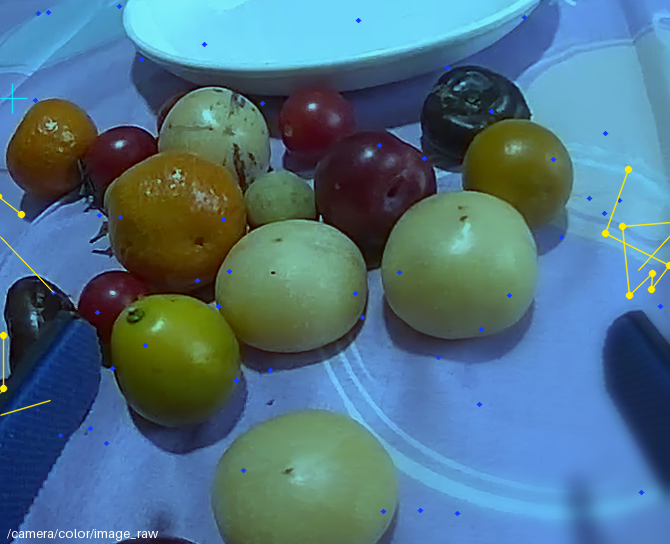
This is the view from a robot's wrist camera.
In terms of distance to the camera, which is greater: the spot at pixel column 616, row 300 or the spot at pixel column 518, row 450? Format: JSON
{"value": "spot at pixel column 616, row 300"}
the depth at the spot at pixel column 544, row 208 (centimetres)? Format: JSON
{"value_cm": 19.0}
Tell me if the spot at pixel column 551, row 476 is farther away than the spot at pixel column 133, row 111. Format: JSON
{"value": false}
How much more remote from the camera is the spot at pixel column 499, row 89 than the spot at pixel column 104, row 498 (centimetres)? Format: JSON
{"value_cm": 6.7}
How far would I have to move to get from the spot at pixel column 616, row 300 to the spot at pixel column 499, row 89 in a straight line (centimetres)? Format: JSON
{"value_cm": 10.0}
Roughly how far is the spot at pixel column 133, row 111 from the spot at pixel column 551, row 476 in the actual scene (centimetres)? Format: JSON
{"value_cm": 26.9}
